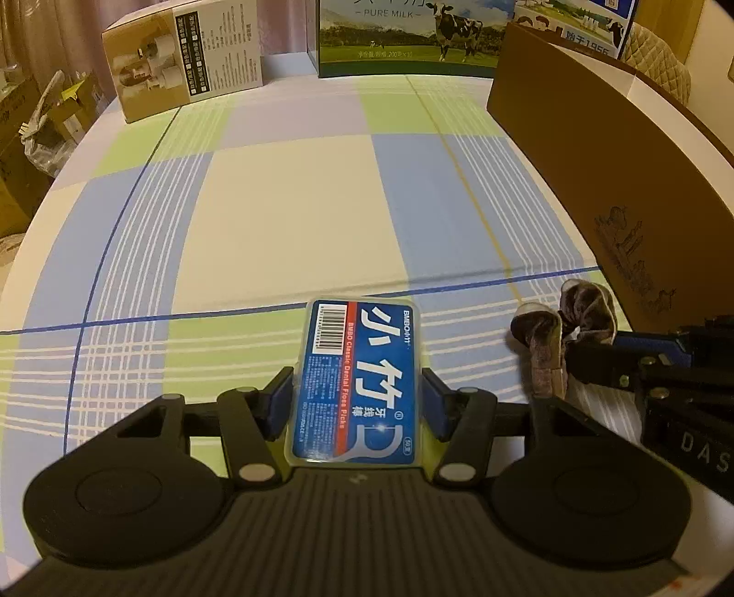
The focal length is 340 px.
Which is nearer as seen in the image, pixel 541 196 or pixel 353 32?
pixel 541 196

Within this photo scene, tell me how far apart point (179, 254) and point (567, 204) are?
310 mm

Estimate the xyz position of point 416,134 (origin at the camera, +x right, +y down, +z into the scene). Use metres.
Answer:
(0.053, -0.151, 0.299)

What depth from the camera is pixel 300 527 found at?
0.05 meters

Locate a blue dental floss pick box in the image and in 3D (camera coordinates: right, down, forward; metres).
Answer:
[359, 381], at (0.000, 0.035, 0.135)

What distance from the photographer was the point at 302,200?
240 mm

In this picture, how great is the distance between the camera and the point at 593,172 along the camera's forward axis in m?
0.21

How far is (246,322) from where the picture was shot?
7.27 inches

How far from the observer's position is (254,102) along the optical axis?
327 millimetres

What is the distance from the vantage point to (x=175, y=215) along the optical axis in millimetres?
228

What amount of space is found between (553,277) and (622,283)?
60mm

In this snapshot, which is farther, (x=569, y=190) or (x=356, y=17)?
(x=356, y=17)

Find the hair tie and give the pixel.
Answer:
(564, 326)

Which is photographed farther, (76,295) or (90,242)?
(90,242)

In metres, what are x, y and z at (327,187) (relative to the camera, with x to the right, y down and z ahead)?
(-0.025, -0.080, 0.249)

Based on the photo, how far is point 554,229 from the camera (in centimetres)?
24.1

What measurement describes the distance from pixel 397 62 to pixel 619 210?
1.093 feet

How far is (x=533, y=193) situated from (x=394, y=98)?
0.19 m

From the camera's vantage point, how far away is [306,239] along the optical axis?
0.22m
